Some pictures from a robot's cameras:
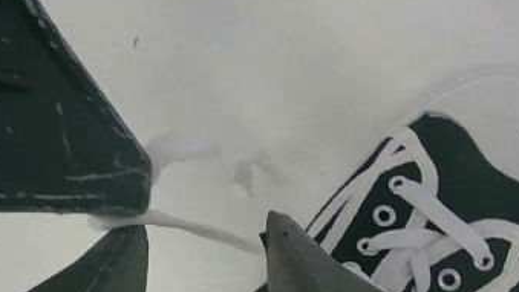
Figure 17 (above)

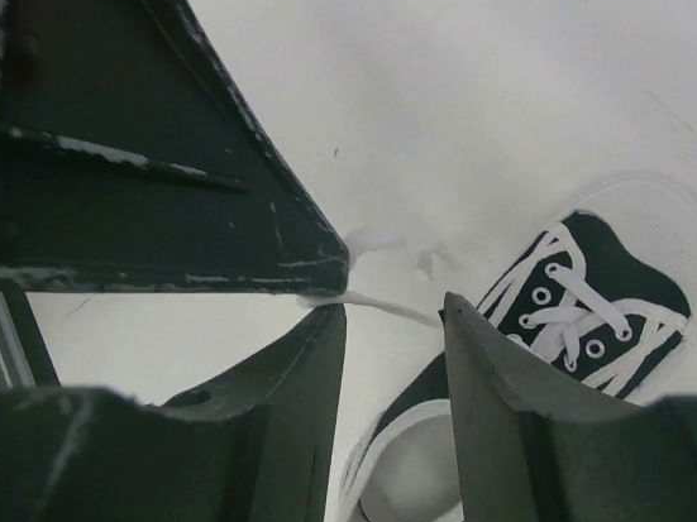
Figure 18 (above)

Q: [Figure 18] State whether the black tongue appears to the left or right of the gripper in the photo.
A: right
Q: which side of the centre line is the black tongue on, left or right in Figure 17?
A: right
